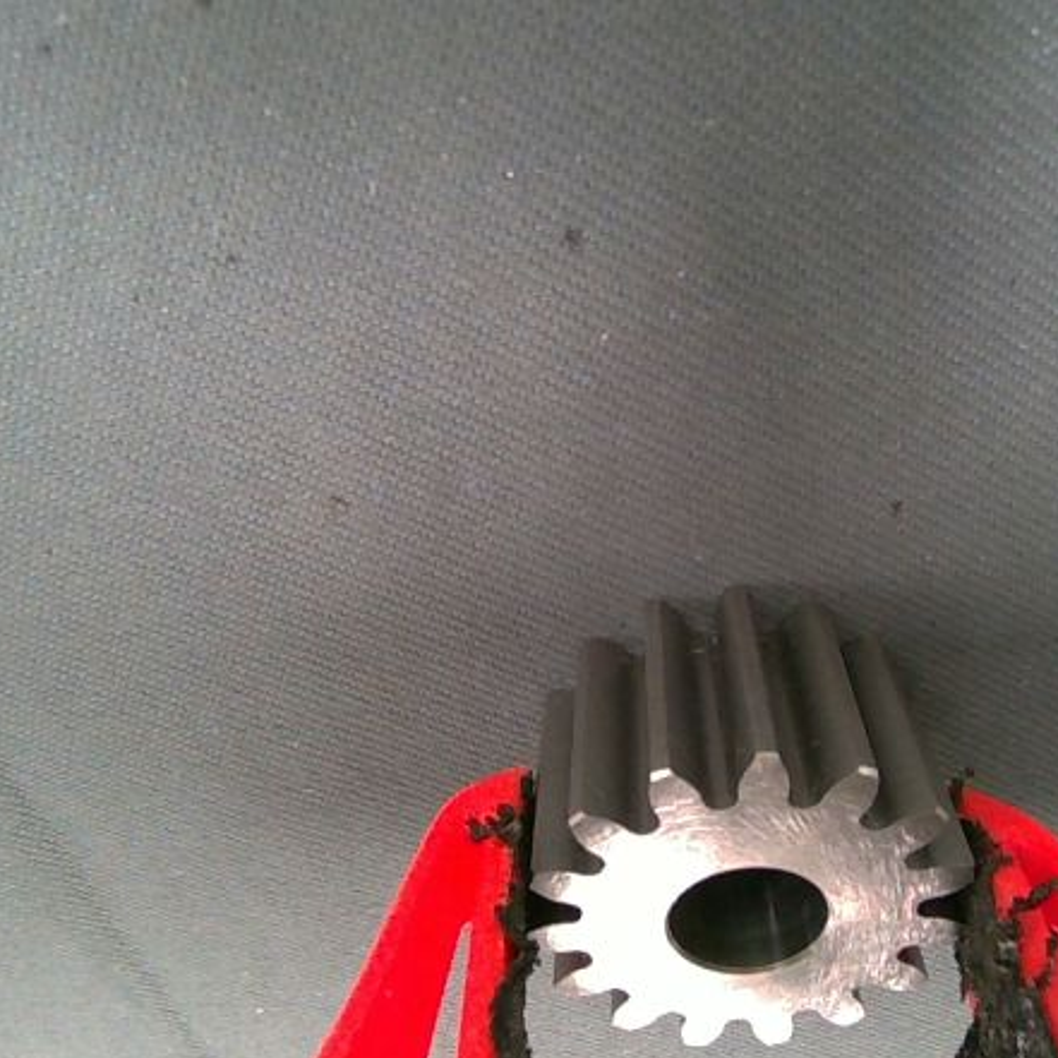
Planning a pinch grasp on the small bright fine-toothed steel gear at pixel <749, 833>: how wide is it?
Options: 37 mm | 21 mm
37 mm
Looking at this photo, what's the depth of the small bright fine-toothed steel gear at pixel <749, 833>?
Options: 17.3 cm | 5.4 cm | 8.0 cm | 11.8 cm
8.0 cm
